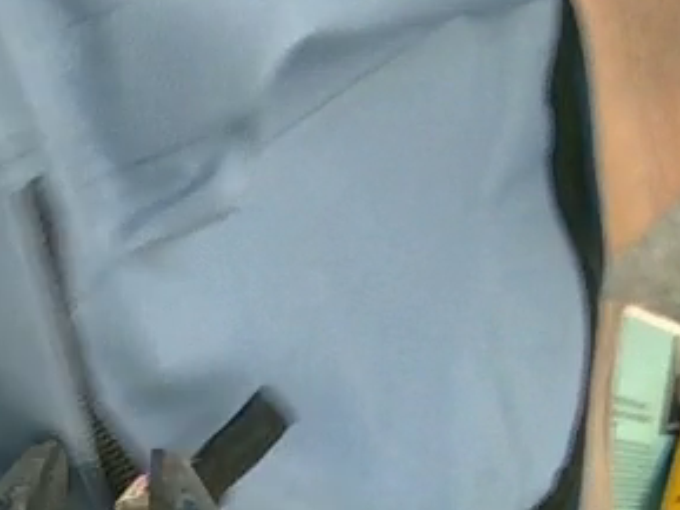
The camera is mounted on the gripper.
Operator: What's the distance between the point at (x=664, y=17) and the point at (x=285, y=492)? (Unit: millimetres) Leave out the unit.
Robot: 388
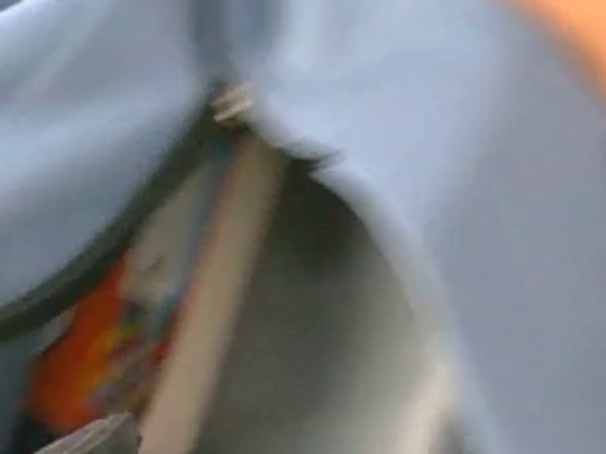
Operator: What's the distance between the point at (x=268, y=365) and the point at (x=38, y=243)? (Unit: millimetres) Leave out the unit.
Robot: 113
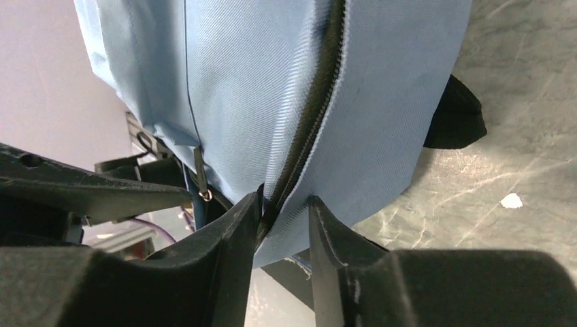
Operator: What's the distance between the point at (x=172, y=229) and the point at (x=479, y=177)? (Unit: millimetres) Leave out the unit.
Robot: 644
